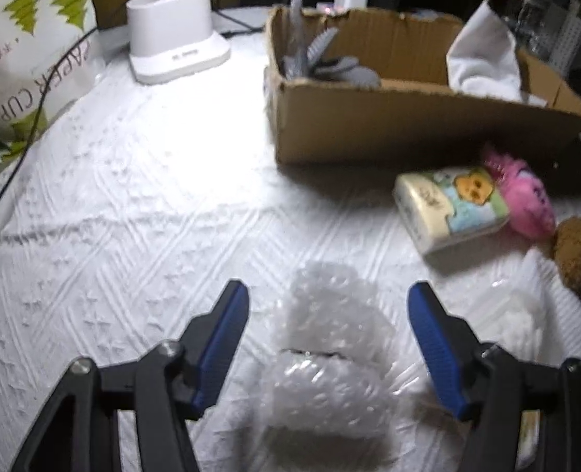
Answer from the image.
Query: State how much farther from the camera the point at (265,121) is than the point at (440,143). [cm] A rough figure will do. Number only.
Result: 4
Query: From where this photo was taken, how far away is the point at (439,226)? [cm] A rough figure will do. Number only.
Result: 15
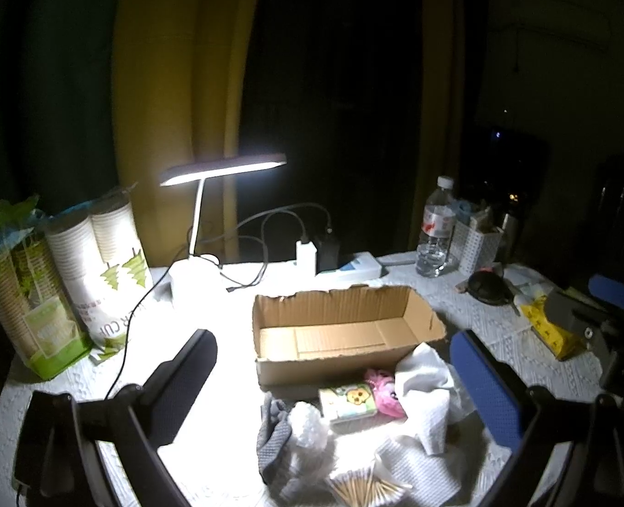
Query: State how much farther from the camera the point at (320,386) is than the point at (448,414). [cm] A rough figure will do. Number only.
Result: 10
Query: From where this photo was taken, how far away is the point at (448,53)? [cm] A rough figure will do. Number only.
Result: 80
